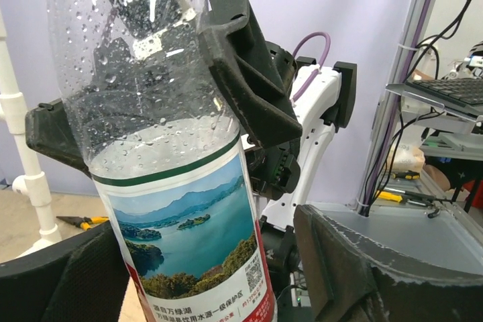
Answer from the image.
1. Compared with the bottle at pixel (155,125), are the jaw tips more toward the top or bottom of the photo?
bottom
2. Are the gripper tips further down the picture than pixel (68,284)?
no
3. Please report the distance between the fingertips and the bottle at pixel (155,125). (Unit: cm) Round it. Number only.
7
